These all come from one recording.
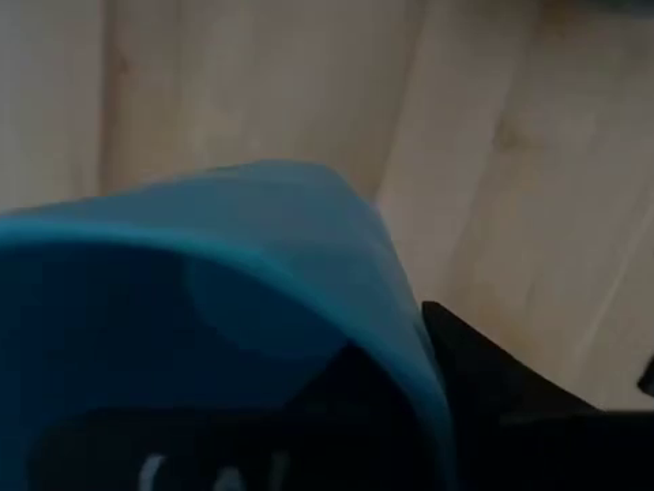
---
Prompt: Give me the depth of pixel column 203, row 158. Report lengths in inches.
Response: Approx. 9 in

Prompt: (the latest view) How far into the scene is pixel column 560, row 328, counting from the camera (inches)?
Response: Approx. 9 in

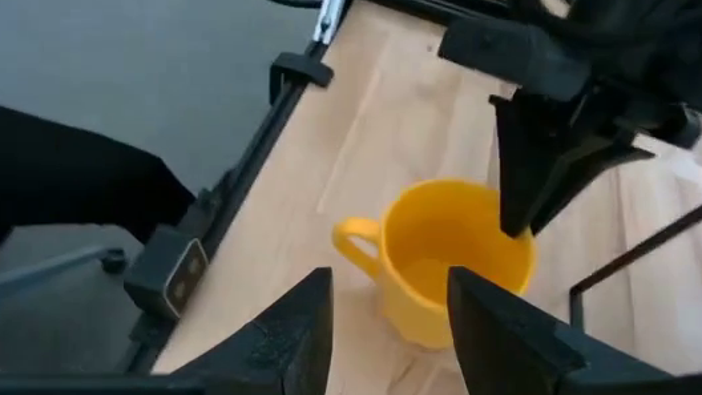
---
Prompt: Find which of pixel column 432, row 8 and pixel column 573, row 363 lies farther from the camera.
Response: Pixel column 432, row 8

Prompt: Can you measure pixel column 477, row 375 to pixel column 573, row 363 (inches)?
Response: Approx. 1 in

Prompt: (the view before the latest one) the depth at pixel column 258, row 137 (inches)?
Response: Approx. 8 in

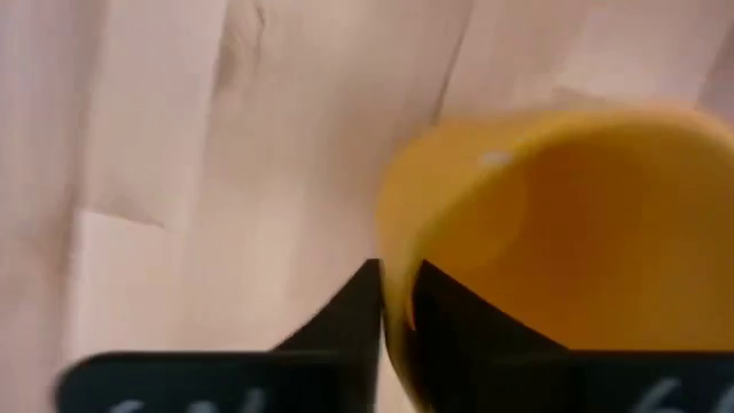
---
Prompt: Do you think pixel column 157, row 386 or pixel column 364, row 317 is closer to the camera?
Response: Pixel column 157, row 386

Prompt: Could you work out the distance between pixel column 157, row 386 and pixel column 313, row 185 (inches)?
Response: Approx. 5 in

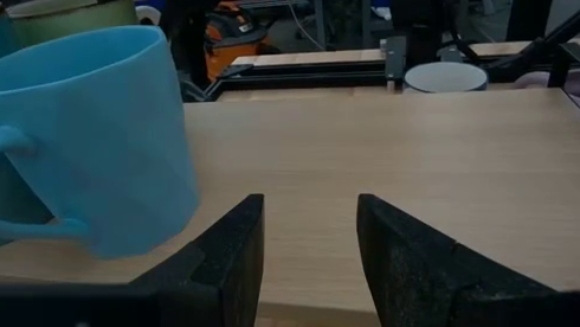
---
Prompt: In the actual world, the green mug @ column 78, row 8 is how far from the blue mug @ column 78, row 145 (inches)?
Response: Approx. 5 in

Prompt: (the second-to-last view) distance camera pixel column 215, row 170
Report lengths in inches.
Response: Approx. 6 in

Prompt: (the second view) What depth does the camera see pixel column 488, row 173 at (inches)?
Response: Approx. 16 in

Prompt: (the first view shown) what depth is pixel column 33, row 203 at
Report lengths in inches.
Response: Approx. 9 in

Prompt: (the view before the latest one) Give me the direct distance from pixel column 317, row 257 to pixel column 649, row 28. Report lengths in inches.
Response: Approx. 7 in

